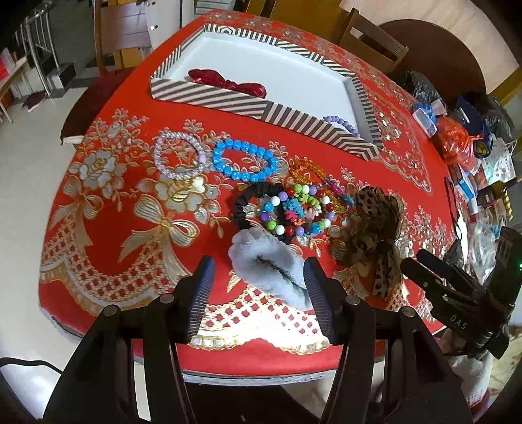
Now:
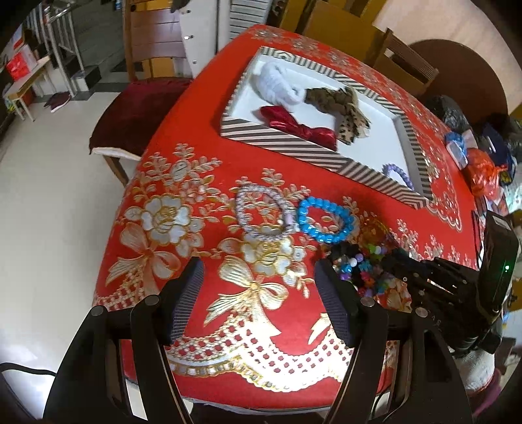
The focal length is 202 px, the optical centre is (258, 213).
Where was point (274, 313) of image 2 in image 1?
[184, 251]
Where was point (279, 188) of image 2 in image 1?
[198, 135]
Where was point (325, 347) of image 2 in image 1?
[248, 299]
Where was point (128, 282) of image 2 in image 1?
[64, 225]
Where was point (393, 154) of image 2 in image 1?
[340, 110]
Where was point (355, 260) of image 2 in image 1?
[277, 198]
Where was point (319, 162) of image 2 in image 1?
[241, 110]
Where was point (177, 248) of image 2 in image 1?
[103, 191]
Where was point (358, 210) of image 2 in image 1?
[286, 154]
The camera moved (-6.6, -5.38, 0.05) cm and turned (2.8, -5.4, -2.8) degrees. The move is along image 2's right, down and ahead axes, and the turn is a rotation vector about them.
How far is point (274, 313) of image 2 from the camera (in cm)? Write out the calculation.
In image 1: (184, 251)
Lens distortion: too large to triangulate
Depth ≈ 17.1 cm
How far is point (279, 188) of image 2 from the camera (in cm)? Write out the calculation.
In image 1: (198, 135)
Lens distortion: too large to triangulate
Depth ≈ 21.7 cm
